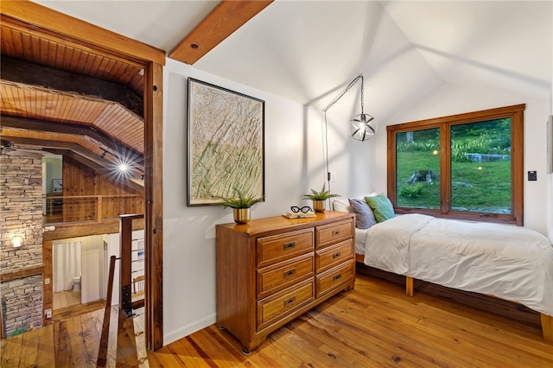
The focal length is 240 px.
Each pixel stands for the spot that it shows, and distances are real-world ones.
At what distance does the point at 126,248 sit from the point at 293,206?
172cm

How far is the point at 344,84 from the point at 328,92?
0.20 metres

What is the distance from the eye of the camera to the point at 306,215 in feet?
8.07

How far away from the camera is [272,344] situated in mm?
1841

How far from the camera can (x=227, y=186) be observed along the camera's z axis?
2.17m

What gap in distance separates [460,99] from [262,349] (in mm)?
4134

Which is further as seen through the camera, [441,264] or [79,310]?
[79,310]

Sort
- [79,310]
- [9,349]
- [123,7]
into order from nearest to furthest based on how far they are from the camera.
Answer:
[123,7]
[9,349]
[79,310]

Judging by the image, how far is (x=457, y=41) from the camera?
2.35 meters

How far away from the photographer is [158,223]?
177cm

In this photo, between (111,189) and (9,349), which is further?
(111,189)

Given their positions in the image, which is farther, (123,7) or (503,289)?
(503,289)

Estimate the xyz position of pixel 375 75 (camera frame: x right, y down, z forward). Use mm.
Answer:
(1199, -1314, 2963)

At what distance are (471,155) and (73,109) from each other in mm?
5584

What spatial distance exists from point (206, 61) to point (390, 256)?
2649mm

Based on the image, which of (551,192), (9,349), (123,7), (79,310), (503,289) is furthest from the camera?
(79,310)

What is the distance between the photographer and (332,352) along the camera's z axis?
1754 mm

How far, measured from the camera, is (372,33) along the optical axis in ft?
7.59

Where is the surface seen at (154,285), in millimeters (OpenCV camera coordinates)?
(-881, 731, 1762)

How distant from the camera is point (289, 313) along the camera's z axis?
200 centimetres

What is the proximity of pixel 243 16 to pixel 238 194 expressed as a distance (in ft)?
4.43

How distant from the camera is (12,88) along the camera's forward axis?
2.39m

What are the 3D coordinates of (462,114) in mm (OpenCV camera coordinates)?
(2719, -1016, 3570)
